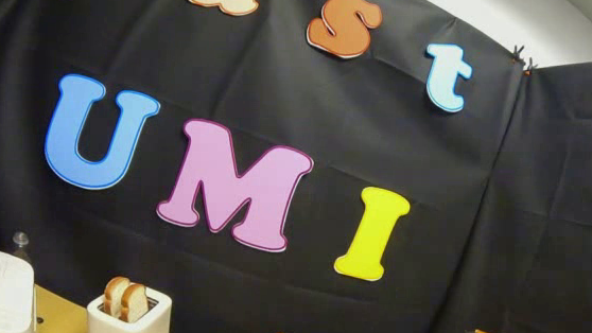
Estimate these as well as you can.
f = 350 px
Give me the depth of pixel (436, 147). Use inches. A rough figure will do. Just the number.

40

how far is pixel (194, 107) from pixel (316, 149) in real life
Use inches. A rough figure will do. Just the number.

14

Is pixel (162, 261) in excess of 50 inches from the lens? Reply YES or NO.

NO

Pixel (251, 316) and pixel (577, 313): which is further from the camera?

pixel (251, 316)

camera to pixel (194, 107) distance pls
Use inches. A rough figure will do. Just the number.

36

